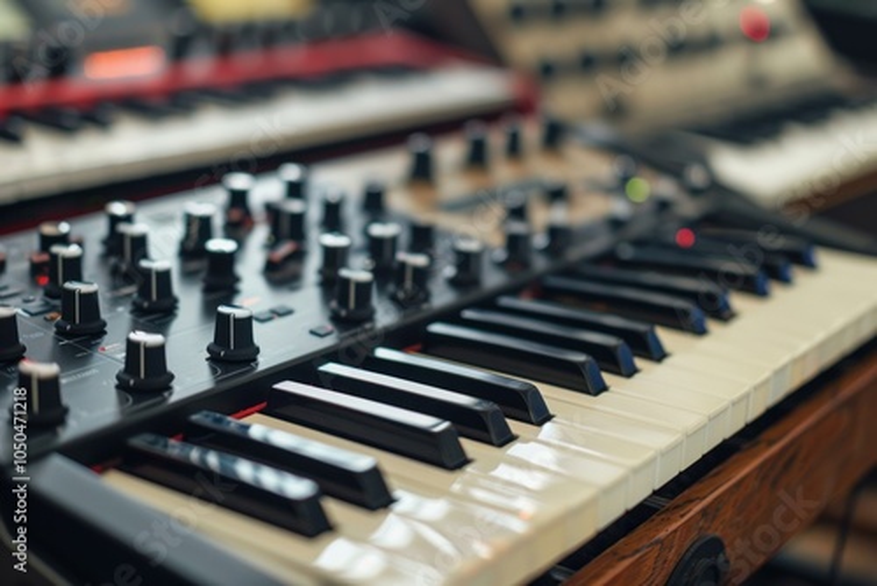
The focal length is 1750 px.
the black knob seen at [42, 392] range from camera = 57.3 centimetres
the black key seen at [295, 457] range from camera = 57.3 centimetres
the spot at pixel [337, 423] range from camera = 61.4 centimetres
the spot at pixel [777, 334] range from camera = 75.1 centimetres
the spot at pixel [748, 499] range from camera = 71.8 centimetres
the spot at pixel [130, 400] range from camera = 59.7 centimetres
